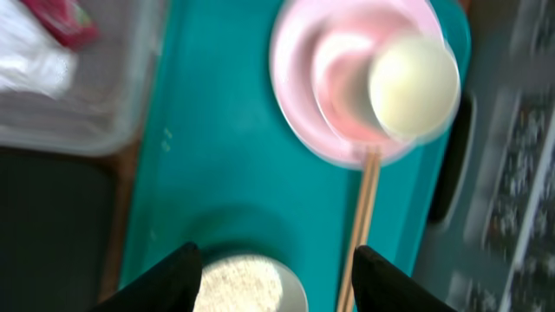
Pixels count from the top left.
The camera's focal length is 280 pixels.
**Relative to the red shiny snack wrapper at [64, 20], which way, left or right in the camera view, is the gripper's sideways misalignment?**
right

**Suppose the image is cut down the middle and the two halves trade places. Would the red shiny snack wrapper at [64, 20] then sit in the left-hand half?**
no

